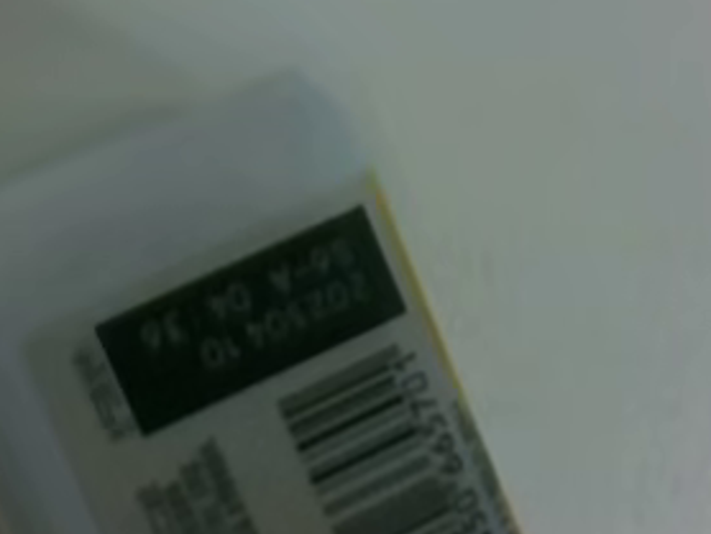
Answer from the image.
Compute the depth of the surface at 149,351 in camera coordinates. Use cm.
About 12.4 centimeters
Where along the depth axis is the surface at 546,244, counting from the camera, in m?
About 0.177 meters
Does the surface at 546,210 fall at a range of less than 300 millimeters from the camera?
Yes
